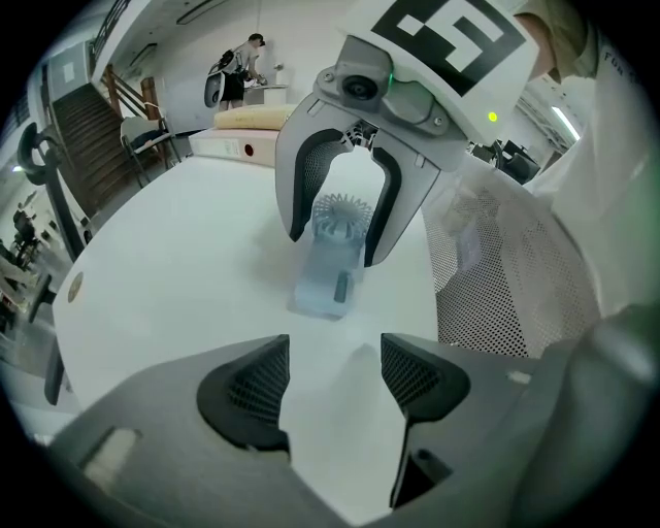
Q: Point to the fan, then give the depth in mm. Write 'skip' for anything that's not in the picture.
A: (333, 257), 146 mm
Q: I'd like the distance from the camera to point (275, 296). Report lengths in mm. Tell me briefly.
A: It's 139 mm away.
